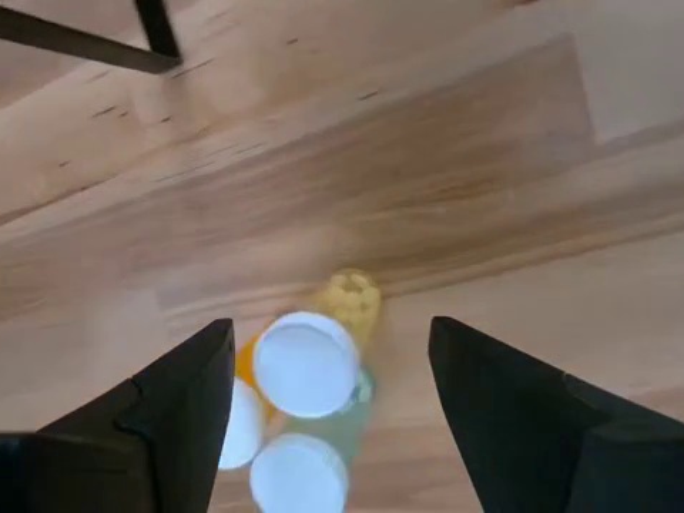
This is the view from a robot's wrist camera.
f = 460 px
* **breadth of the white cap at (x=307, y=355) (centimeters):** 3
* **lens-to-white cap at (x=307, y=355) distance (centimeters):** 11
